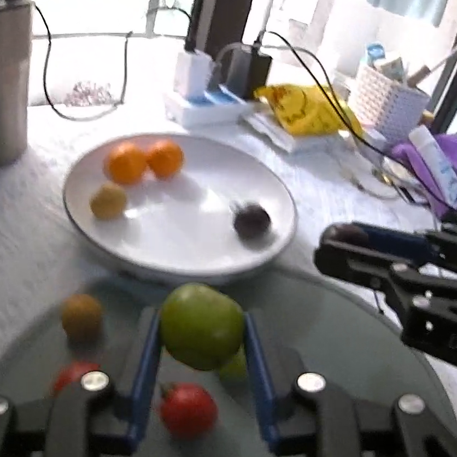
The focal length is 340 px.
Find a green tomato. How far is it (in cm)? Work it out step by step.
Location: (200, 323)
Edge pixels: (161, 307), (239, 348)
Size in the image = sqrt((239 - 161)^2 + (348 - 307)^2) = 88 px
Physical size ≈ 3.0 cm
Depth = focal length * physical size / size in the image = 340 * 3.0 / 88 = 11.6 cm
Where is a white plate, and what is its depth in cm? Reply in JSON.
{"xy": [176, 234], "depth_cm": 24.5}
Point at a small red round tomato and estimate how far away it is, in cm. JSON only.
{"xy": [188, 409], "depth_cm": 13.7}
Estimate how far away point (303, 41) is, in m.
1.840
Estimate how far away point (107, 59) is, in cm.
154.7
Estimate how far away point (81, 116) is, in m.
0.363
